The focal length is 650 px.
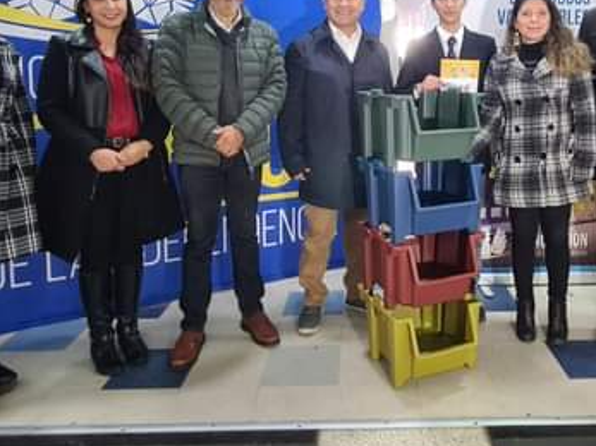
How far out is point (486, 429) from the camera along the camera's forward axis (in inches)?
83.8

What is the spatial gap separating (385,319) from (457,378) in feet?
1.13

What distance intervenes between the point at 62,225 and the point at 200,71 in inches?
29.5

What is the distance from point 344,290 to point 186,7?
1.67m

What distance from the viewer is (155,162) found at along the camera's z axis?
2.49 metres

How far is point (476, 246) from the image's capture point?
8.12ft

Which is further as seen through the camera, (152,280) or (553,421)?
(152,280)

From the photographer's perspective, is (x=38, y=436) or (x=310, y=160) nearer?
(x=38, y=436)

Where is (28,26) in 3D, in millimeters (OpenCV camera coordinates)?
(-1175, -866, 2849)

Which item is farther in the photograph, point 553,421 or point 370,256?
point 370,256

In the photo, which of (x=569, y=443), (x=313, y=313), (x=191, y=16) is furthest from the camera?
(x=313, y=313)

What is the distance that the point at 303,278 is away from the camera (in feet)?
9.82

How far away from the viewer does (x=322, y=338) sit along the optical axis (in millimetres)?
2897

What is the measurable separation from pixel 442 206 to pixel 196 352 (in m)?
1.14

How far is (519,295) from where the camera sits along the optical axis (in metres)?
2.80

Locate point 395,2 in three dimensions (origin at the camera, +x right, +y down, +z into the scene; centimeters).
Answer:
(57, -128, 361)

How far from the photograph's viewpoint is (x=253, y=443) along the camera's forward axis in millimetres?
2125

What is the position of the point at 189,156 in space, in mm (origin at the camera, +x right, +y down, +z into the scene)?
(-409, -259, 2504)

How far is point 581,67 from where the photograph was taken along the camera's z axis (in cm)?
241

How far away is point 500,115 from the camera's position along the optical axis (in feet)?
8.38

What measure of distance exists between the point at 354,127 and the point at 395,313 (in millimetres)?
835

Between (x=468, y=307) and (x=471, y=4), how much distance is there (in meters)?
1.82

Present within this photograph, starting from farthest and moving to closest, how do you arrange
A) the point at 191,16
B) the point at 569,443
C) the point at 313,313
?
the point at 313,313
the point at 191,16
the point at 569,443
